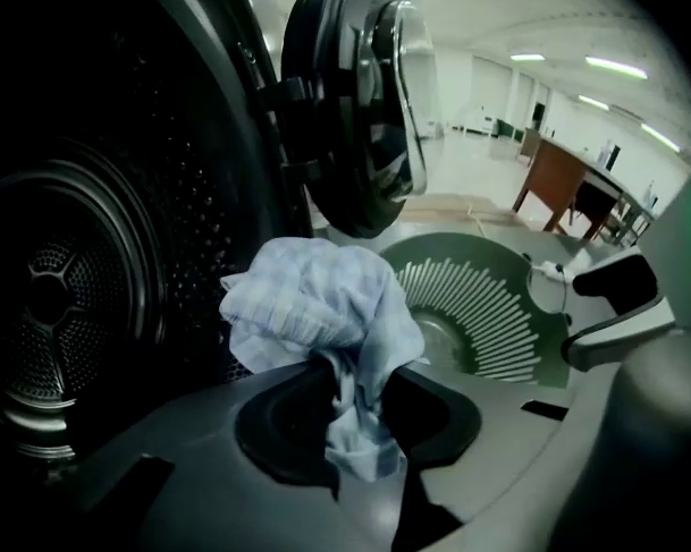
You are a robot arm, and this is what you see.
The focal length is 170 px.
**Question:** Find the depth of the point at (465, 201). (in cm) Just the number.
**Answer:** 105.2

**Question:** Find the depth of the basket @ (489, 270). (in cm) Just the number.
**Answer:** 26.4

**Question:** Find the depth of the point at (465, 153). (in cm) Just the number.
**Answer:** 209.1

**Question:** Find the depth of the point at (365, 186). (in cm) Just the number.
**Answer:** 18.0

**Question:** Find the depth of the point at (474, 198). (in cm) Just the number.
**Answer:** 110.5

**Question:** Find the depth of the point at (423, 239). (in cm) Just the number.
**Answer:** 25.9

